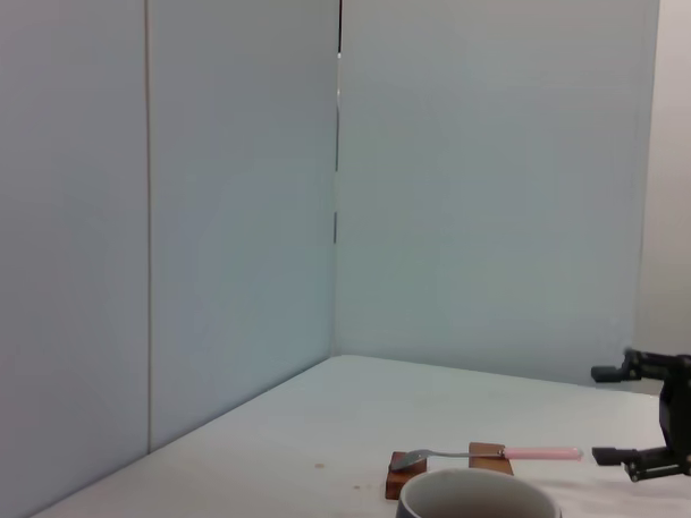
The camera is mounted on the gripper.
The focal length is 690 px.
range to the spot at 35,423 ... 50.7 cm
distance from the spot at 614,13 to the spot at 5,393 ... 77.0 cm
viewer distance to the spot at 342,311 ... 98.2 cm
lens-to-spot at 5,393 distance ... 48.1 cm
measured depth of the spot at 343,478 ... 57.8 cm
depth at the spot at 606,339 ... 87.4 cm
